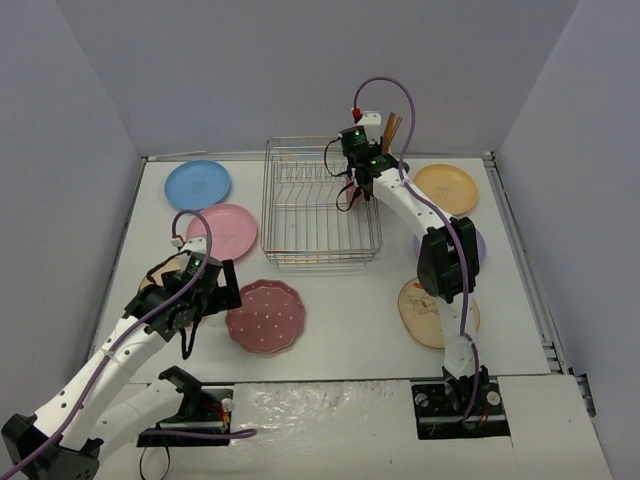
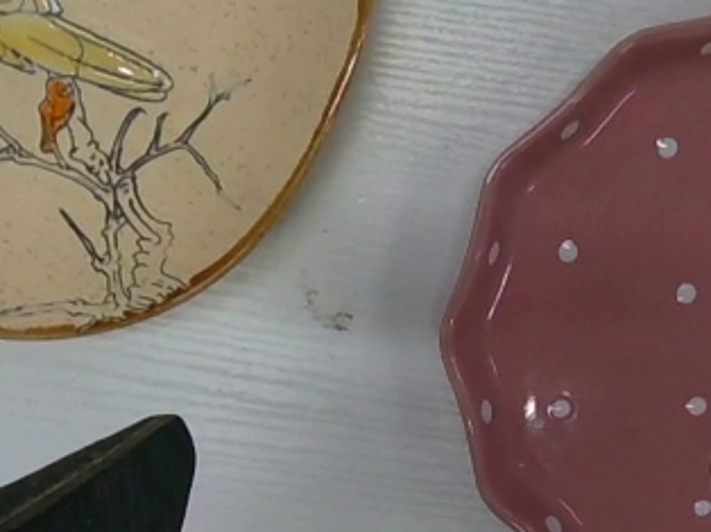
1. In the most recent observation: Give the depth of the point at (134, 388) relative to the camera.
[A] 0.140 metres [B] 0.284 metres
[B]
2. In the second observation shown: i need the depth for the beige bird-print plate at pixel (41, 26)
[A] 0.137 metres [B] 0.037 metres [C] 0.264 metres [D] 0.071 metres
[C]
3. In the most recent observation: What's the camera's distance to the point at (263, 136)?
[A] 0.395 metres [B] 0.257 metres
[B]
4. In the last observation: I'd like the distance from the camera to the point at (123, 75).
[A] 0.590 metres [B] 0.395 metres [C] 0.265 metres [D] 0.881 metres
[C]
